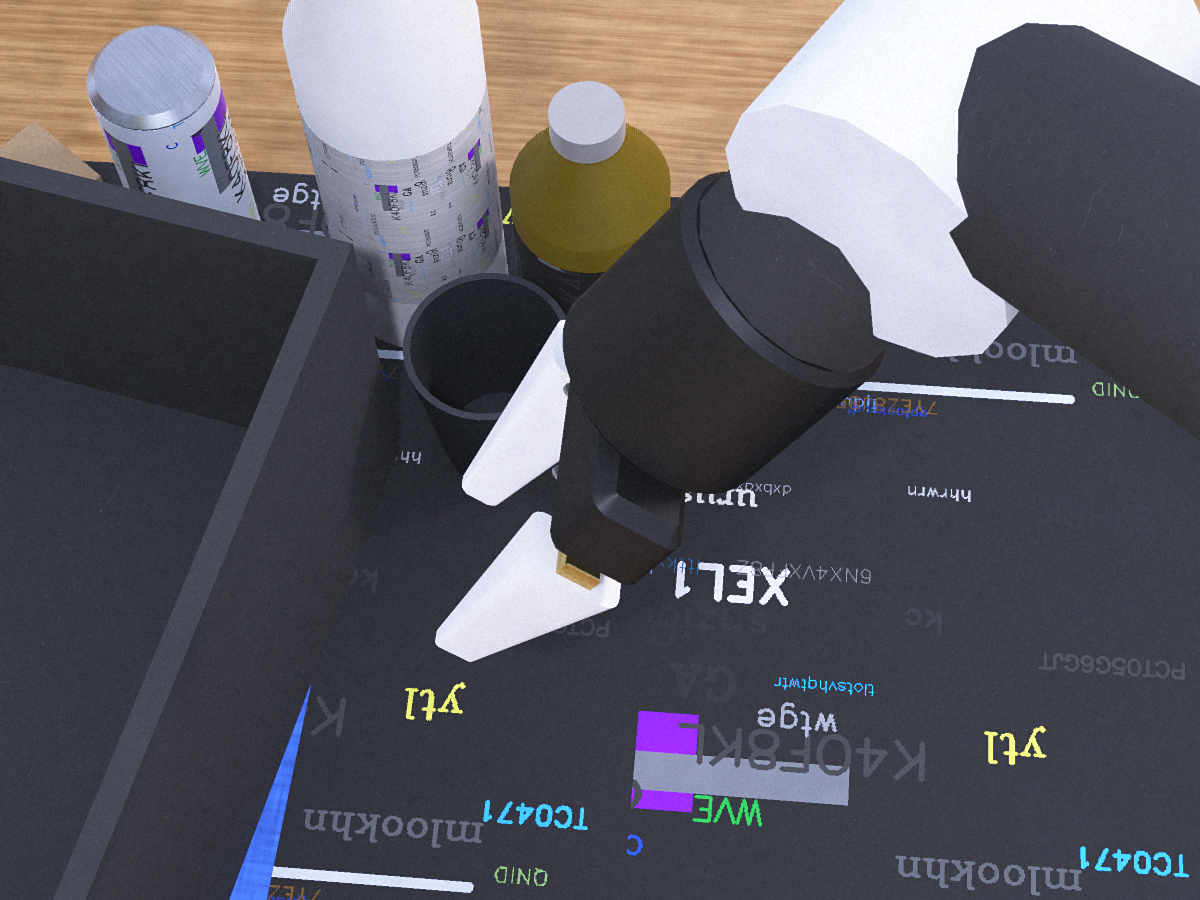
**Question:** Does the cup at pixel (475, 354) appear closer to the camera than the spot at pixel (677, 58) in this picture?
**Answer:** Yes

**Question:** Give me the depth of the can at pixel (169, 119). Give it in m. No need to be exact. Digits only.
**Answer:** 0.91

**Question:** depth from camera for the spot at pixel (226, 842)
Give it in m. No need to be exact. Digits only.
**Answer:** 0.87

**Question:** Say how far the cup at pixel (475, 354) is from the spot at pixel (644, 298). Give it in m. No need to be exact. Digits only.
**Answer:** 0.37

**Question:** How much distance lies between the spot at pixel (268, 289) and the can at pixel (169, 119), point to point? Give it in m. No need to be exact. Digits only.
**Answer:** 0.10

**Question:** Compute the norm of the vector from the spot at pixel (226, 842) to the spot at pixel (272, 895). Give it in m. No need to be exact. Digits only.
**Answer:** 0.04

